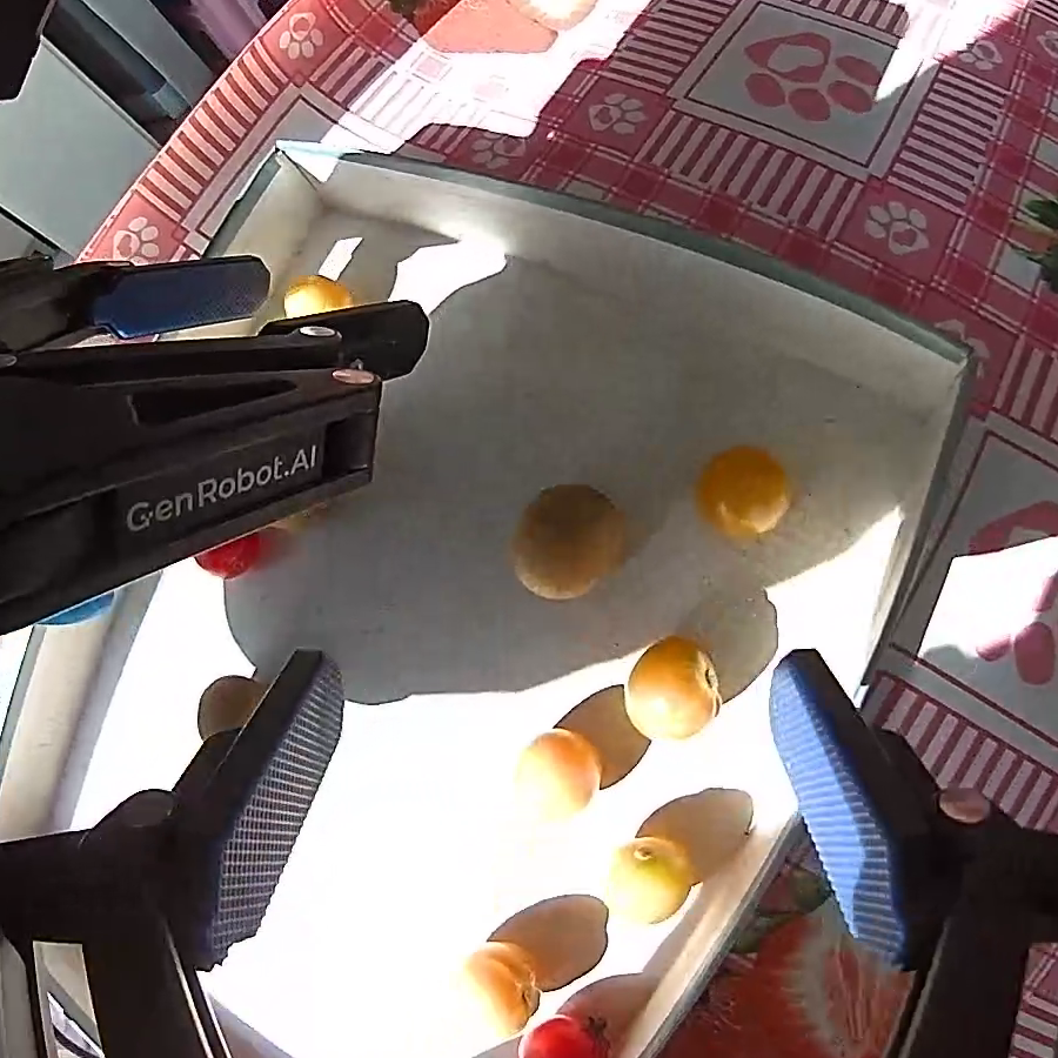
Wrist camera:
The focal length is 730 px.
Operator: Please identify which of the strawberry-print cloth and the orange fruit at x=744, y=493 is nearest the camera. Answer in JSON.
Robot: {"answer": "orange fruit"}
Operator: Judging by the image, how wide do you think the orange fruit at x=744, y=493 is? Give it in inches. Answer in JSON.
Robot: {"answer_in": 0.8}
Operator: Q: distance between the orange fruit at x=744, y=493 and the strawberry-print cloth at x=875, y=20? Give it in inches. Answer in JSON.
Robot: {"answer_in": 7.4}
